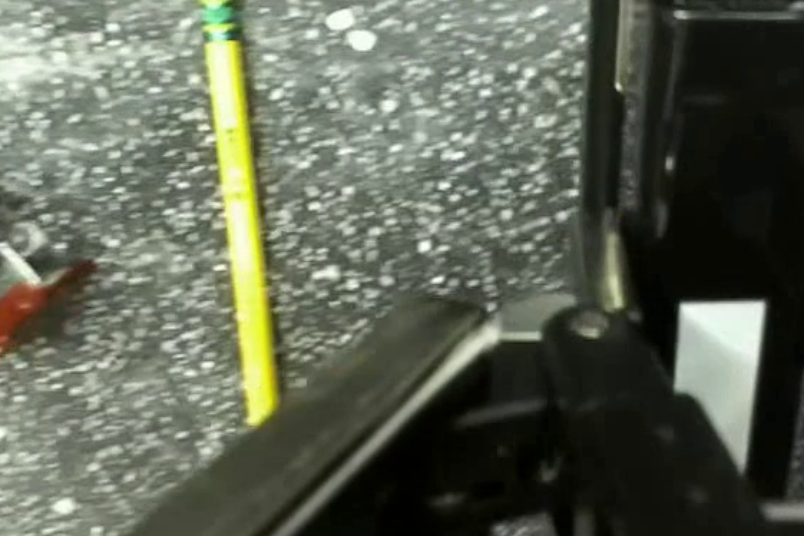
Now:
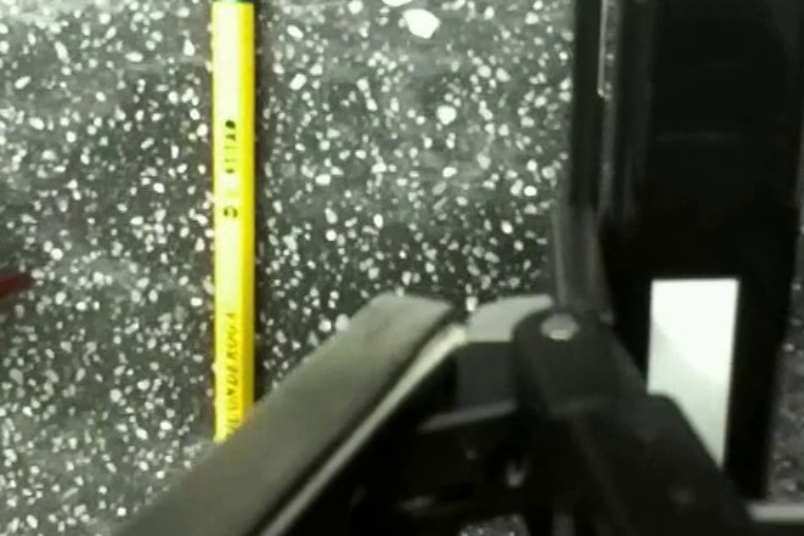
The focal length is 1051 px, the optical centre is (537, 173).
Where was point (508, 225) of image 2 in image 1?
[444, 183]
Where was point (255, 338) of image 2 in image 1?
[267, 291]
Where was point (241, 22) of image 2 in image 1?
[229, 55]
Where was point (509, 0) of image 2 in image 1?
[424, 15]
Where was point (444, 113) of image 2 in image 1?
[387, 105]
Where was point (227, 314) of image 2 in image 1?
[243, 274]
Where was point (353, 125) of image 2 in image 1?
[321, 121]
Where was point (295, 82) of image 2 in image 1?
[274, 94]
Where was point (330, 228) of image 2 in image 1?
[312, 201]
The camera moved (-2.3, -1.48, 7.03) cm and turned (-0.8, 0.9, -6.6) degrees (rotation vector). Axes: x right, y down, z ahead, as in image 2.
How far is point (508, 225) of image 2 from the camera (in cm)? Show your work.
Match in image 1: (444, 183)
Lens distortion: small
Corrected for the turn = (444, 183) rotated by (0.8, -0.9, 6.6) degrees = (428, 157)
Shift in x = 428 - 508 = -80 px
Pixels from centre = 428 - 537 = -109 px
Depth = (focal length * move right - pixels from centre * move ahead) / shift = (1051 * (-2.3) - (-109) * 7.03) / (-80) = (-2417.3 - (-766.27)) / (-80) = -1651.03 / (-80) = 20.6 cm
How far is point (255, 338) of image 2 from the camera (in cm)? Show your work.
Match in image 1: (267, 291)
Lens distortion: small
Corrected for the turn = (267, 291) rotated by (0.8, -0.9, 6.6) degrees = (239, 244)
Shift in y = 244 - 338 = -94 px
Pixels from centre = 244 - 173 = 71 px
Depth = (focal length * move down - pixels from centre * move ahead) / shift = (1051 * (-1.48) - 71 * 7.03) / (-94) = (-1555.48 - 499.13) / (-94) = -2054.61 / (-94) = 21.9 cm
